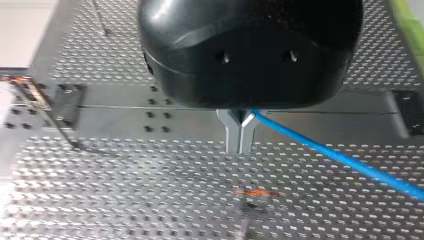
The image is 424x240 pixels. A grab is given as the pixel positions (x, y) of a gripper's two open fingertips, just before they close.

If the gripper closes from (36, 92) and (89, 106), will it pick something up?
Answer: No

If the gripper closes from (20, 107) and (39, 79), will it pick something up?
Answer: Yes

